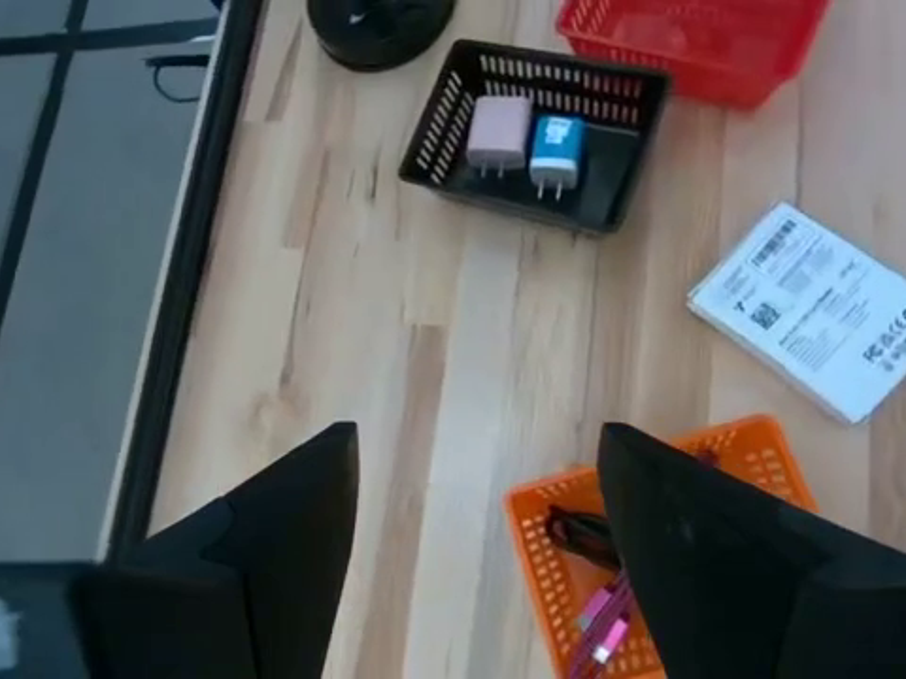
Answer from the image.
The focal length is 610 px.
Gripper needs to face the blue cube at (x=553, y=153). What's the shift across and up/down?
Right 75 mm / up 37 mm

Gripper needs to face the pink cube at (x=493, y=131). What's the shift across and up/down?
Right 36 mm / up 51 mm

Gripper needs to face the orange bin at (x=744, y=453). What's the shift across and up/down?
Right 174 mm / down 125 mm

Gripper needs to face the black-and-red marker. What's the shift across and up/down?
Right 80 mm / down 178 mm

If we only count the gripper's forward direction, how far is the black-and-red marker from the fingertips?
Roughly 211 mm

